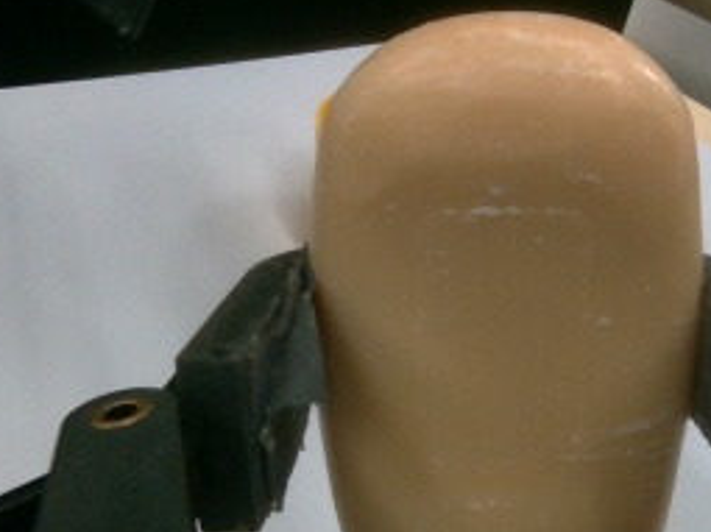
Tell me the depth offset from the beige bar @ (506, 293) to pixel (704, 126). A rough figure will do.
37 cm
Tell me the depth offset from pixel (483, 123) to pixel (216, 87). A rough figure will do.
37 cm
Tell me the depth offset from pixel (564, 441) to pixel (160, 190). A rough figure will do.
28 cm
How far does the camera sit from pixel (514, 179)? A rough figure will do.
7 cm
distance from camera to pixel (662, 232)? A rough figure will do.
7 cm
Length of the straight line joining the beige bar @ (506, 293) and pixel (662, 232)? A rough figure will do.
2 cm
